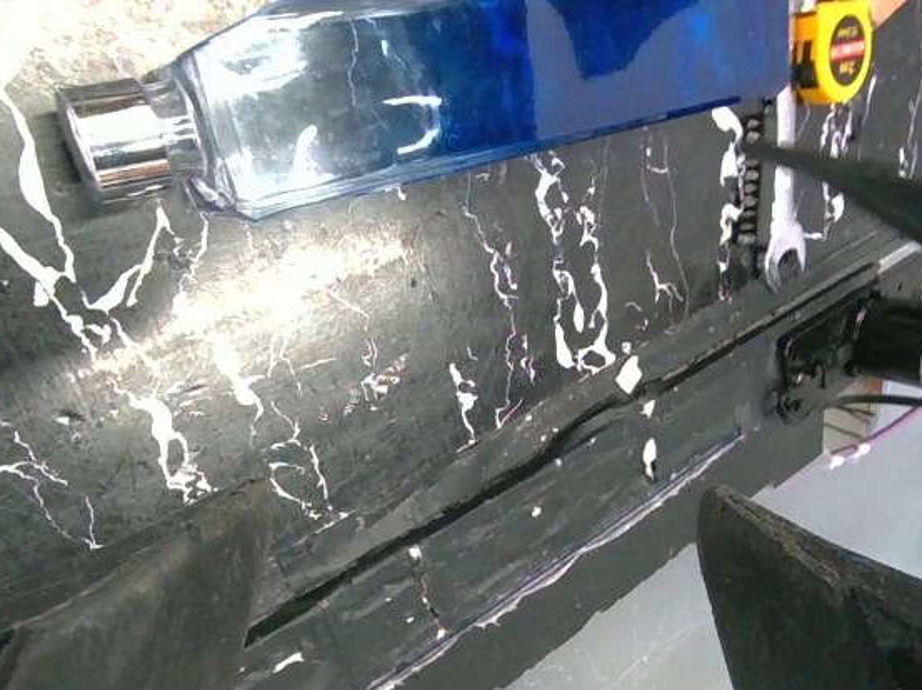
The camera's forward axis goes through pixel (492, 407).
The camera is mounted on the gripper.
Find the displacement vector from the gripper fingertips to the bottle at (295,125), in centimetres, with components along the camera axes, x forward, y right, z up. (7.0, -5.7, 10.3)
